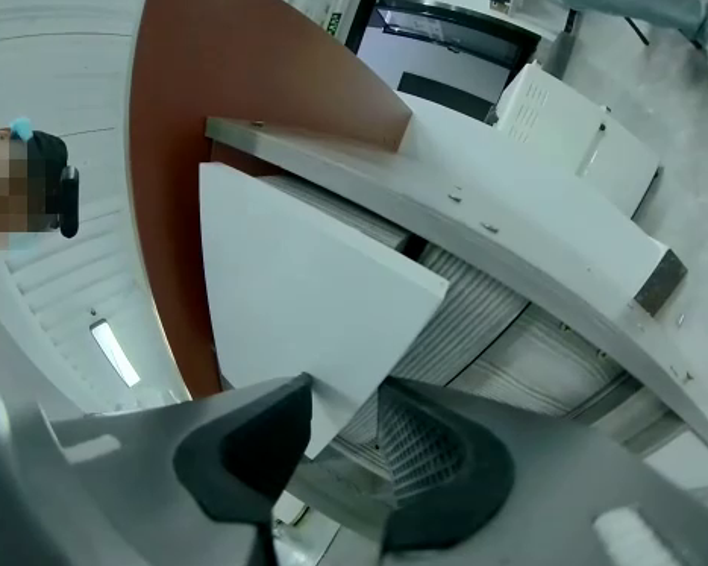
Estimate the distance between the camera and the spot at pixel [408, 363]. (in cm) I'd estimate 13.4 cm.
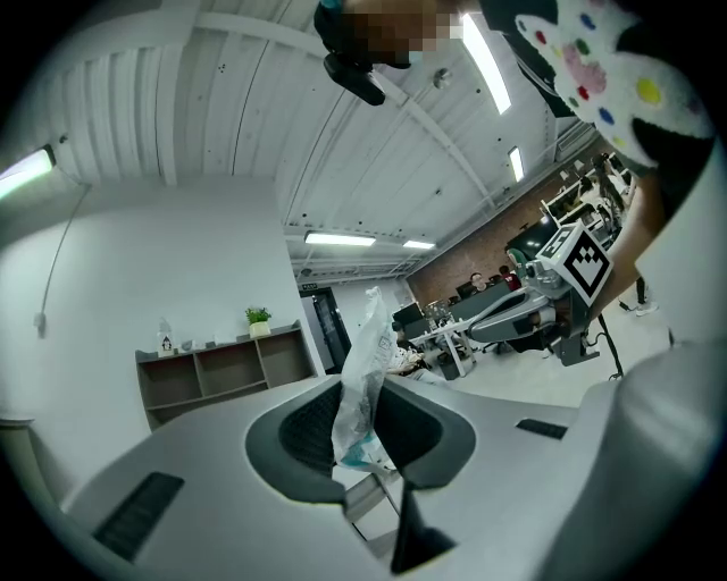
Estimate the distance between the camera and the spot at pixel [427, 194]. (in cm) I'd estimate 277.4 cm.
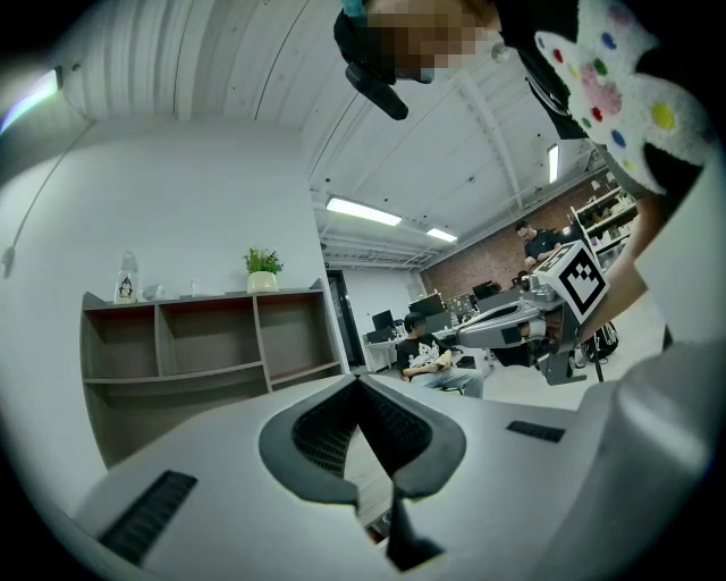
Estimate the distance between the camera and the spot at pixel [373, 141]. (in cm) I'd estimate 152.5 cm.
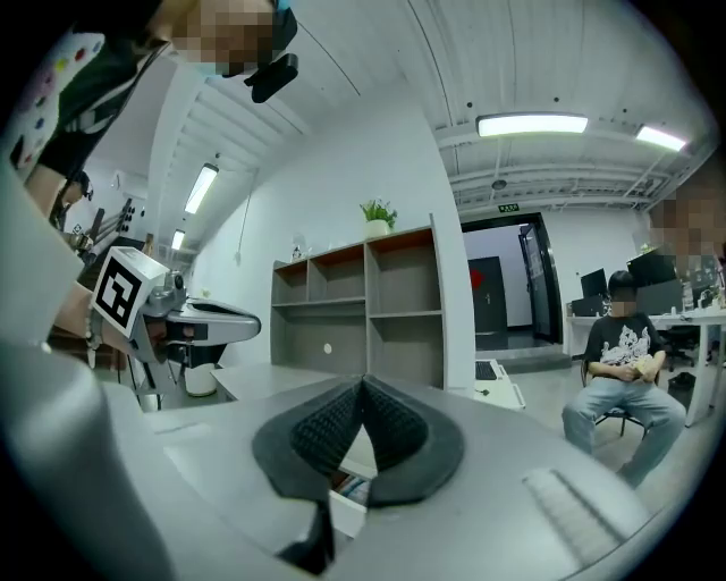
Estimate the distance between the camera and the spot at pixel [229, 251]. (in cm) I'd estimate 175.3 cm.
